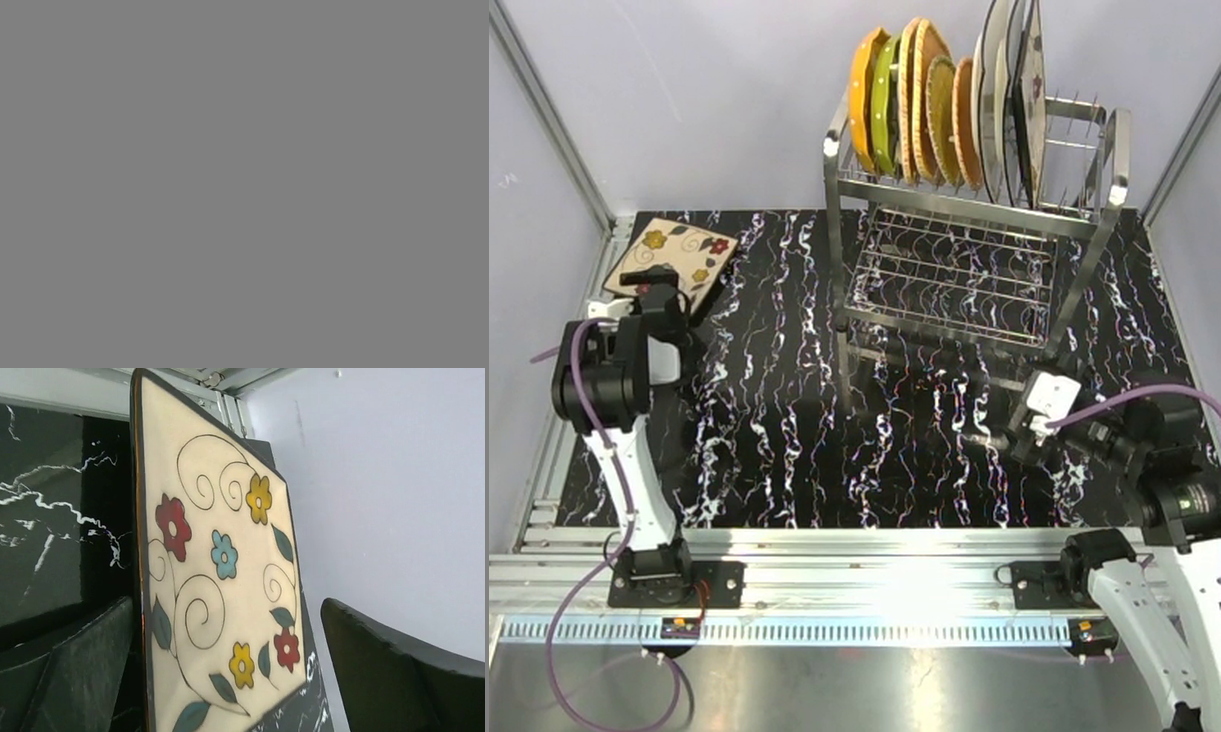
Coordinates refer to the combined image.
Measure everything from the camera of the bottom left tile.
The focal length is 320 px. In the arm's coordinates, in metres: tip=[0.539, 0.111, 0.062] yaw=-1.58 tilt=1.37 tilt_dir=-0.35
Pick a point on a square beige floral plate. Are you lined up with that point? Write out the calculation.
Square beige floral plate: at (219, 590)
Going straight down, the gripper lands at: (168, 615)
Gap right in the picture ≈ 0.052 m
Gap up in the picture ≈ 0.024 m
Picture right, in the arm's axes = (cos(yaw), sin(yaw)) = (cos(-1.58), sin(-1.58)) = (-0.009, -1.000)
Picture up, in the arm's axes = (-sin(yaw), cos(yaw)) = (1.000, -0.009)
Move = gap right × picture right + gap up × picture up = 0.052 × (-0.009, -1.000) + 0.024 × (1.000, -0.009) = (0.024, -0.052) m
New position = tip + move = (0.539, 0.111) + (0.024, -0.052) = (0.563, 0.059) m
Length of the move = √(0.024² + (-0.052)²) = 0.057 m
Lined up (within 0.02 m)? 0.057 ≥ 0.02, so no
